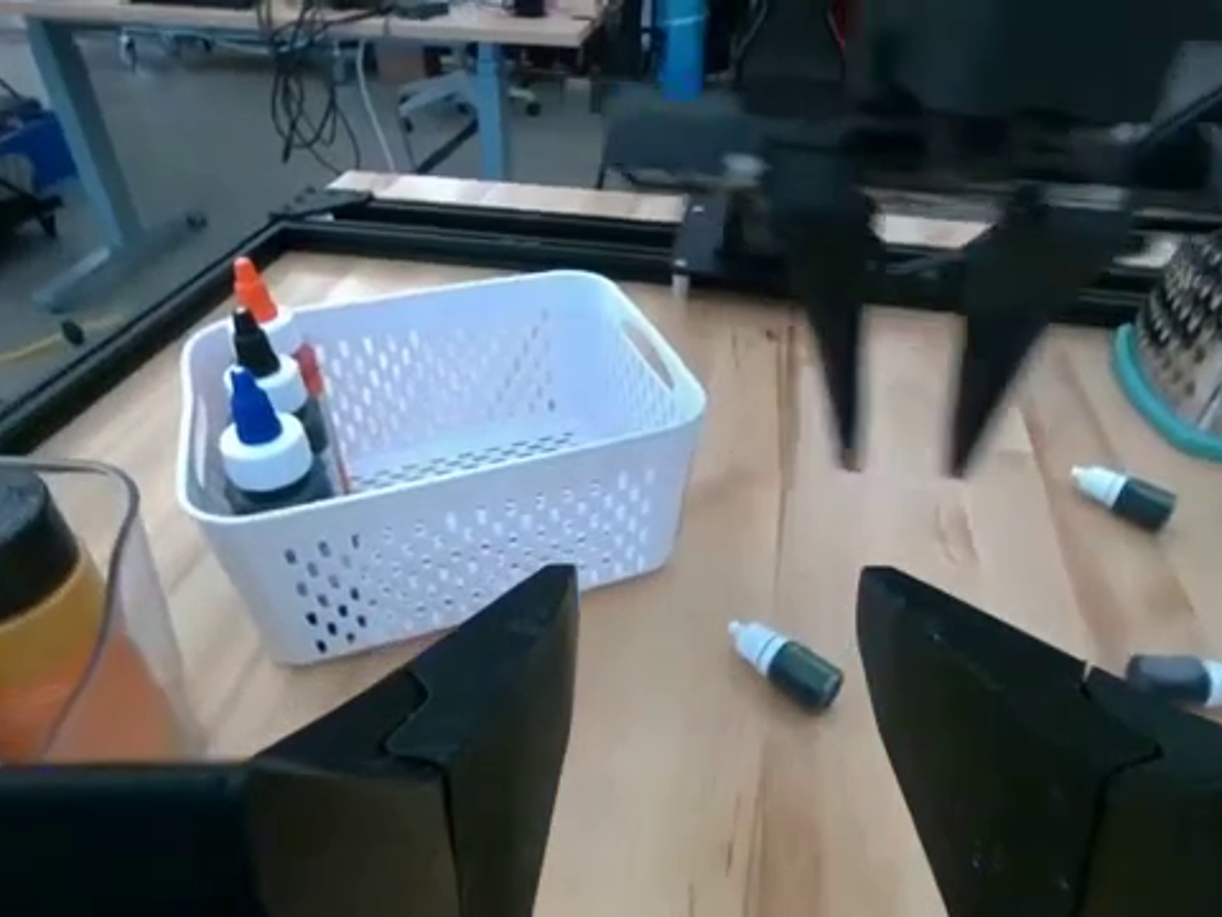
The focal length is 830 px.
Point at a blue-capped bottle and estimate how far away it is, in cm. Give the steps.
Location: (276, 475)
Edges: (219, 447), (304, 430)
Apparent size = sqrt((304 - 219)^2 + (447 - 430)^2) = 87 px
Physical size: about 2.8 cm
Distance from the camera = focal length * physical size / apparent size = 830 * 2.8 / 87 = 26.7 cm
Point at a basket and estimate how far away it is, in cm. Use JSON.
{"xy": [515, 406], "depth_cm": 45.3}
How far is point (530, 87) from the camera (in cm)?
377.5
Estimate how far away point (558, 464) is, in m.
0.315
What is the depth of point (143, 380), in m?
0.481
